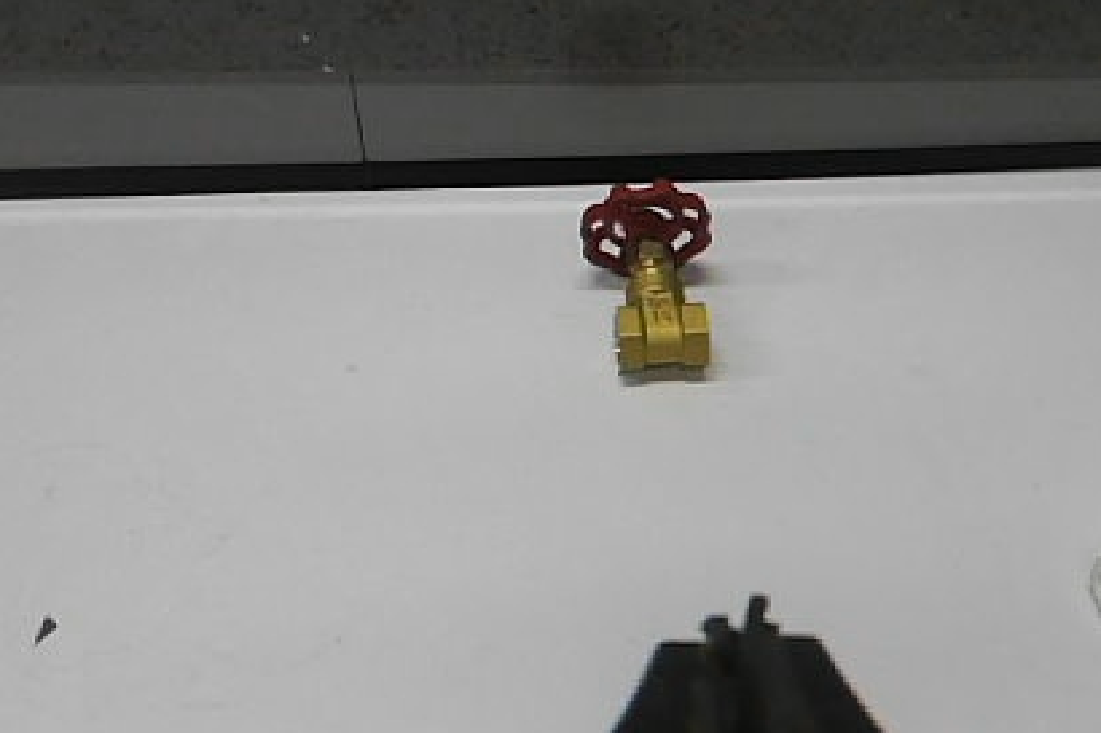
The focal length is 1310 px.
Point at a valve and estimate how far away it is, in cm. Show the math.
Pixel: (640, 234)
Opposite edges: (642, 187), (655, 367)
Apparent size = sqrt((655 - 642)^2 + (367 - 187)^2) = 180 px
Real size: about 7.2 cm
Distance from the camera = focal length * real size / apparent size = 1310 * 7.2 / 180 = 52.4 cm
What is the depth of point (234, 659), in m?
0.393
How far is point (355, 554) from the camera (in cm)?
42.5
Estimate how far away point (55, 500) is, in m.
0.433
